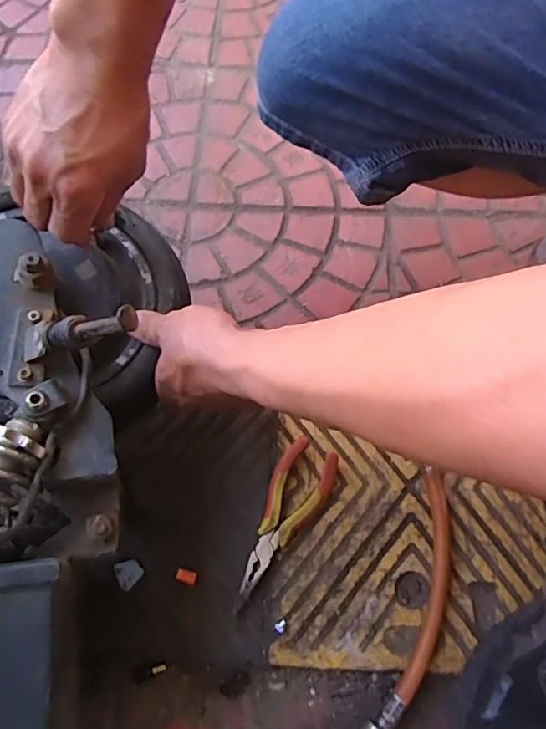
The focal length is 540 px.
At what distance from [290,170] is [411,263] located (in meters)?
0.21

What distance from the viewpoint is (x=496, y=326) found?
0.21 meters

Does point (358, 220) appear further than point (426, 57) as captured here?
Yes

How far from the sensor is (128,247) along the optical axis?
47.5 centimetres

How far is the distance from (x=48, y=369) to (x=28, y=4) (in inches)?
30.11

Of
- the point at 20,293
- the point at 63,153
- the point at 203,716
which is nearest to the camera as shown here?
the point at 63,153

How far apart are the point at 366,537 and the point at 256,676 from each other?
149mm

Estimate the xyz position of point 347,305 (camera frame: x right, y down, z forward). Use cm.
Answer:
(8.5, -6.7, 61.5)

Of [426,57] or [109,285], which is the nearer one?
[426,57]

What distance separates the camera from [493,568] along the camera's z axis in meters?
0.47

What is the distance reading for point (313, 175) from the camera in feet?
2.31

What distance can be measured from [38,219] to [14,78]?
53.0cm

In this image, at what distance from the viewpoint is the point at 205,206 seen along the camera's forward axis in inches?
27.04

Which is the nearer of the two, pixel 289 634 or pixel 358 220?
pixel 289 634

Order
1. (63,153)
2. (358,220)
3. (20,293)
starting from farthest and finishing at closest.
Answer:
(358,220), (20,293), (63,153)

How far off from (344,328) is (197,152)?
0.54 meters

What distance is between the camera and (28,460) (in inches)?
13.74

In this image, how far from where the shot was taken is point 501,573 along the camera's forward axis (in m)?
0.47

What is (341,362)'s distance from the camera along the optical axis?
26.4 centimetres

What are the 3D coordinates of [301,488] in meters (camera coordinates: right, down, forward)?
(0.026, 0.114, 0.499)

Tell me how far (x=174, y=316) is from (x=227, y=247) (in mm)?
280

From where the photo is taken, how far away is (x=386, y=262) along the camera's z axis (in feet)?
2.10

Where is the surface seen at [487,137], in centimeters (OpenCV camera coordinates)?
(15.3, -16.1, 38.3)
